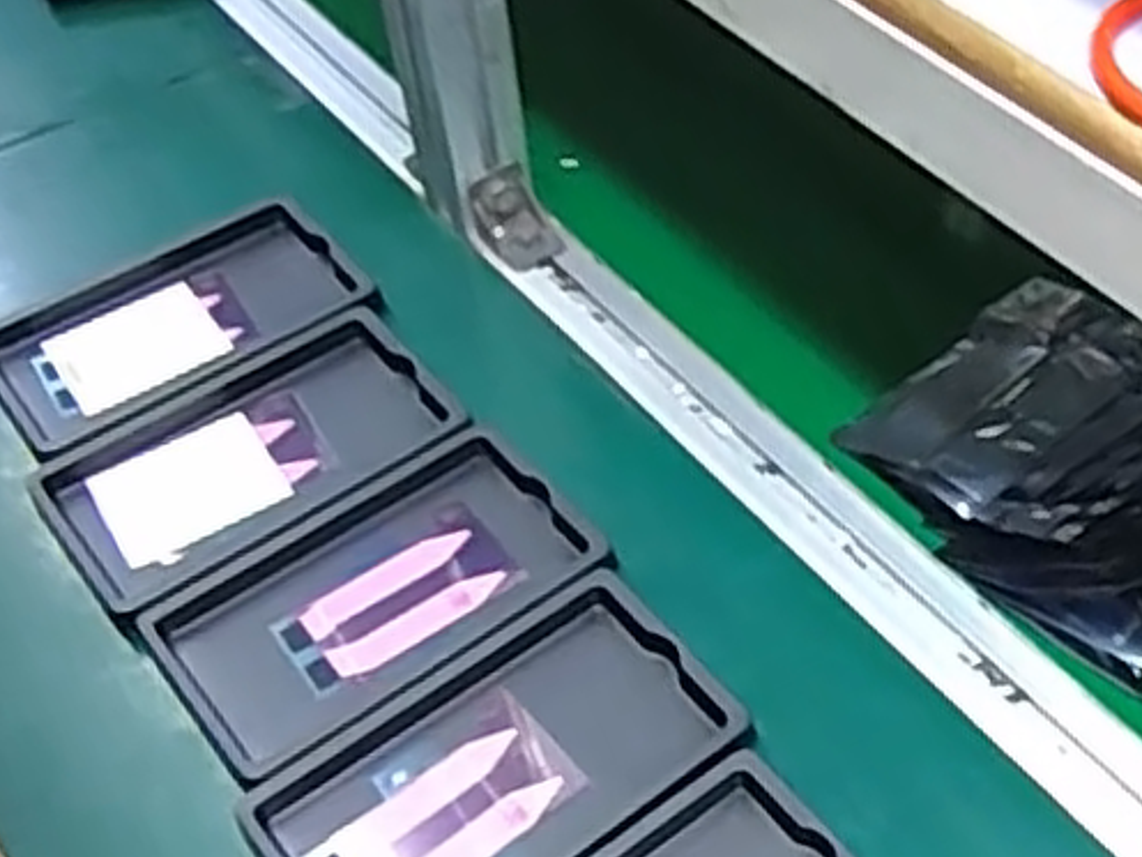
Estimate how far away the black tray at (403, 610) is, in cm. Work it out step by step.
Edges: (188, 708), (541, 480)
Actual span ≈ 16.4 cm
Span in pixels = √((541 − 188)² + (708 − 480)²) = 420 px
Focal length ≈ 1440 px
Depth = focal length × actual span ÷ span in pixels = 1440 × 16.4 ÷ 420 = 56.2 cm
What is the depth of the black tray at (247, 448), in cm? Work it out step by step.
Edges: (68, 554), (409, 355)
Actual span ≈ 16.7 cm
Span in pixels = √((409 − 68)² + (554 − 355)²) = 395 px
Depth = focal length × actual span ÷ span in pixels = 1440 × 16.7 ÷ 395 = 60.9 cm
